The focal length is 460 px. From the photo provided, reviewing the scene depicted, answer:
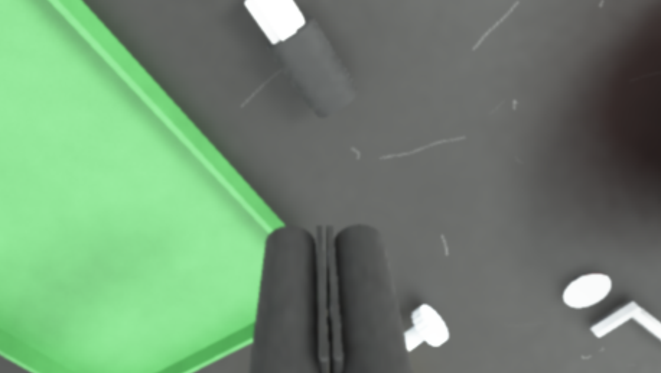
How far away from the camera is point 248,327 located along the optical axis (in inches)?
8.89

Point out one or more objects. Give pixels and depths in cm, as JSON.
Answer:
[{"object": "bolt", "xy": [426, 328], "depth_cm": 22.2}, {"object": "hex key", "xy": [642, 320], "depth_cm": 25.3}, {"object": "tray", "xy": [36, 171], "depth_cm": 16.8}, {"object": "coin", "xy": [586, 289], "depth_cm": 24.1}]

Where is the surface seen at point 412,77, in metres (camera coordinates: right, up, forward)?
(0.029, 0.039, 0.168)

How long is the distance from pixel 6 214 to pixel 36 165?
2.8 cm

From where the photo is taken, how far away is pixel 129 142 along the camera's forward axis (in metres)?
0.166

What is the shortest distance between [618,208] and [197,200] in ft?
0.613

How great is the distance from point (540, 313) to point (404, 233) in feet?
0.328

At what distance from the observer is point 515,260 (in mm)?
226

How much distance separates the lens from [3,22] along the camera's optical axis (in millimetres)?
139

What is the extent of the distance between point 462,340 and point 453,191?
0.336ft

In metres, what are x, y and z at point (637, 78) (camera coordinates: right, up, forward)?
(0.116, 0.041, 0.178)

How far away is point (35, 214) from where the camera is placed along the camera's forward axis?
0.179m

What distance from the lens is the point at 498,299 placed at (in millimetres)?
241

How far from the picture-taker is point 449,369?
271 millimetres

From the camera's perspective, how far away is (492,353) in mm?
266
